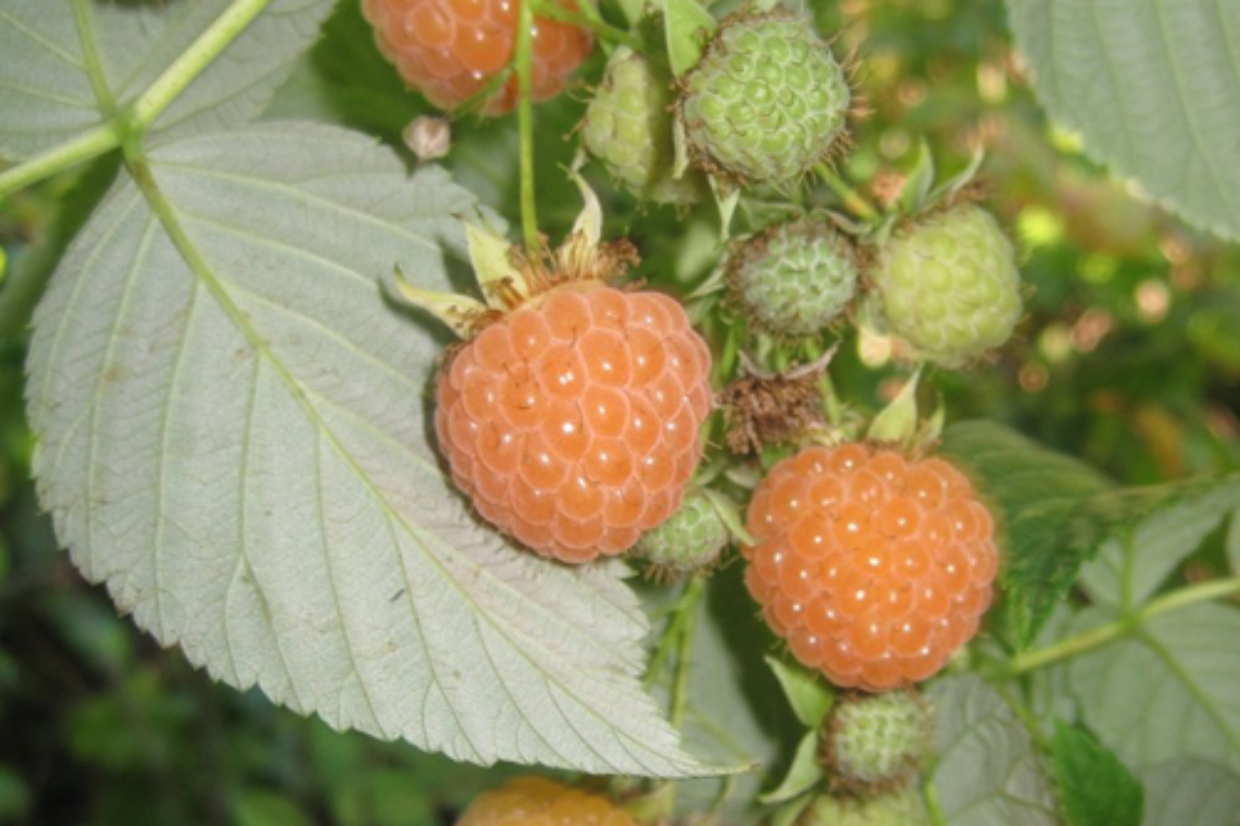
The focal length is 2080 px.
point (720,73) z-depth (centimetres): 13.8
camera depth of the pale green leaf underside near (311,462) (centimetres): 14.5
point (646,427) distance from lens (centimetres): 13.7
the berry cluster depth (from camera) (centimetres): 14.8
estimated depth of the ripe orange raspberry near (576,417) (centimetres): 13.6
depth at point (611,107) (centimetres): 14.7
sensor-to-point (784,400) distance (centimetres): 15.0
